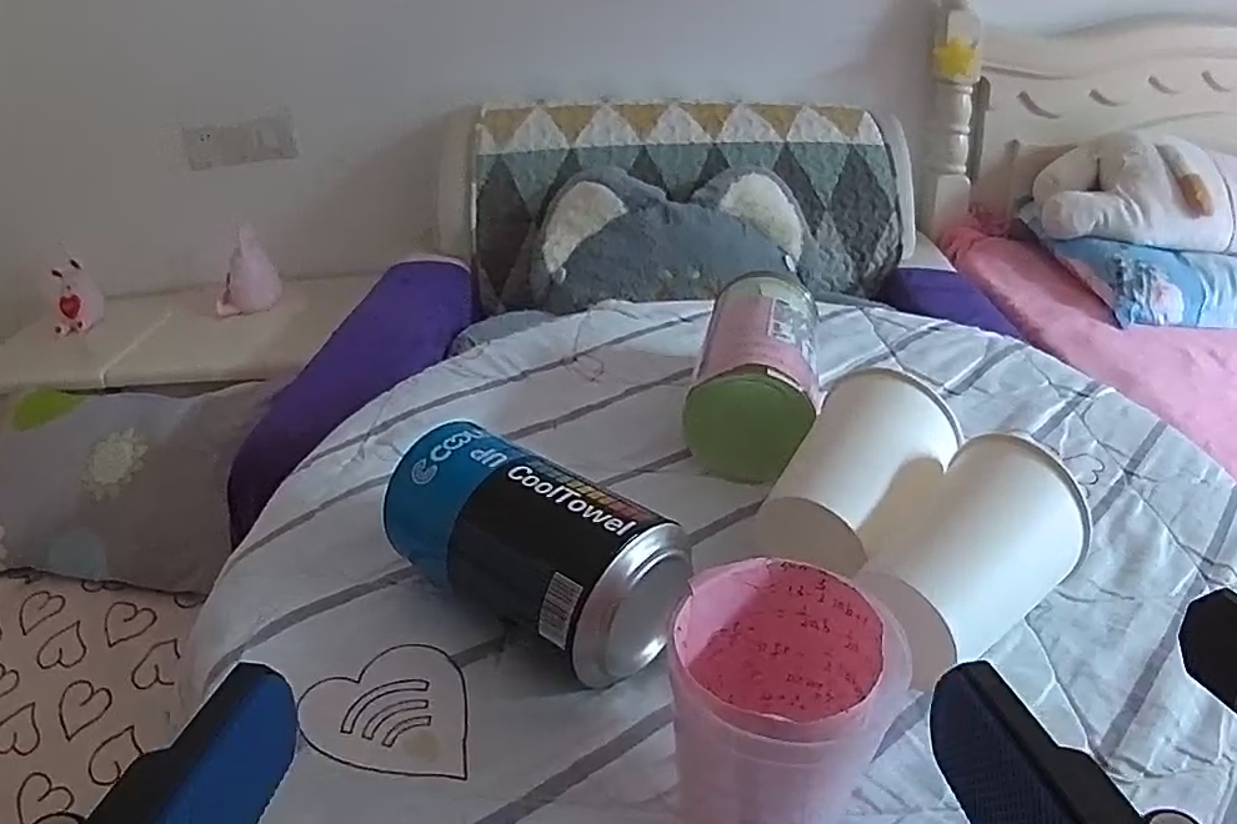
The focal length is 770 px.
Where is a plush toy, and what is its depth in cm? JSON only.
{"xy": [614, 236], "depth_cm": 103.8}
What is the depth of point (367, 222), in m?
1.378
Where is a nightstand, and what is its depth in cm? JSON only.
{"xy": [170, 338], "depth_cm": 123.4}
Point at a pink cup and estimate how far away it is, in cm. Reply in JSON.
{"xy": [787, 671], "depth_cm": 24.0}
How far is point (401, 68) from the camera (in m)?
1.225
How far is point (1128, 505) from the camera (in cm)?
34.5
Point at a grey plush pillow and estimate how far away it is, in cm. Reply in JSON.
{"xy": [108, 485], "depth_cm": 93.8}
